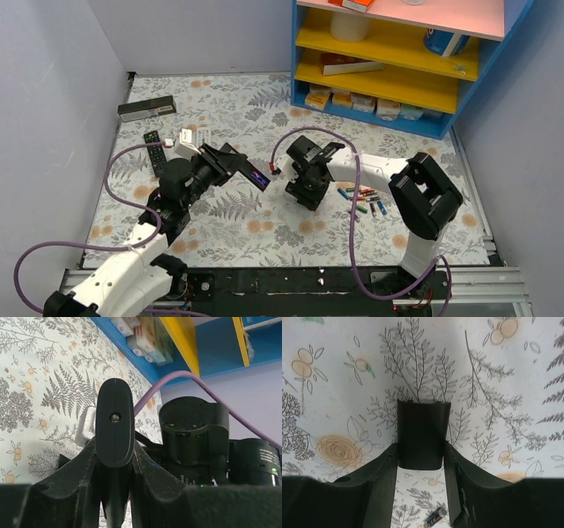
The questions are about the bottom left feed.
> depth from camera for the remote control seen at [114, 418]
9.0 centimeters
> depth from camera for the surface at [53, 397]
37.4 centimeters
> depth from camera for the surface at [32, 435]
32.8 centimeters
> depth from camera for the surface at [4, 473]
28.1 centimeters
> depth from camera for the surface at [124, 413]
8.9 centimeters
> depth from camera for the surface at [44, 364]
36.7 centimeters
